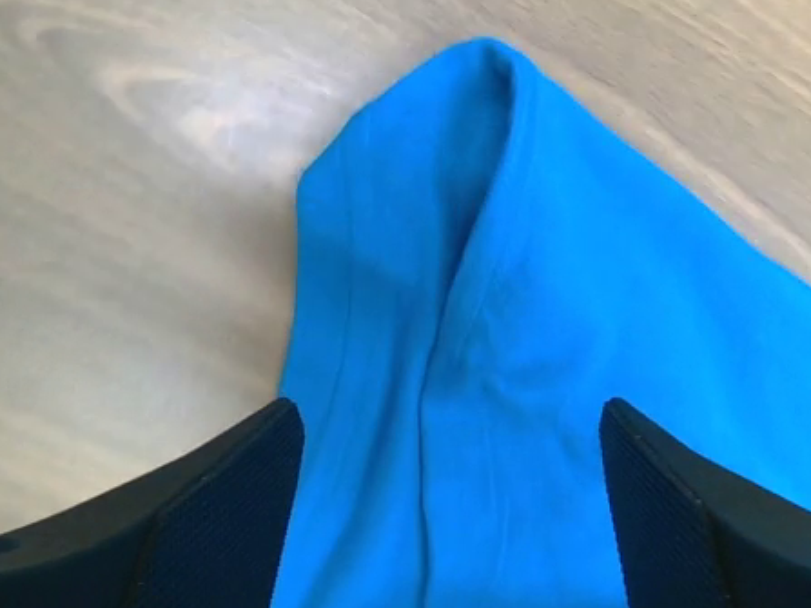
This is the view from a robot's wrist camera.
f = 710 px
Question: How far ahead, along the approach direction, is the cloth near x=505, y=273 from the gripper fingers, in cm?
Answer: 5.7

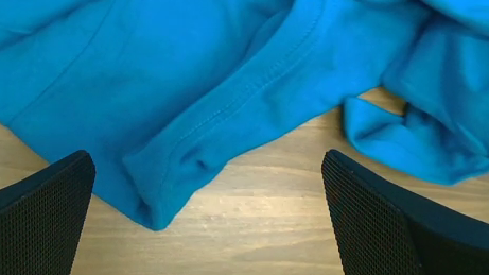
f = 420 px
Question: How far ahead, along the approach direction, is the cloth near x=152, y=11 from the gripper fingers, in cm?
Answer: 8.6

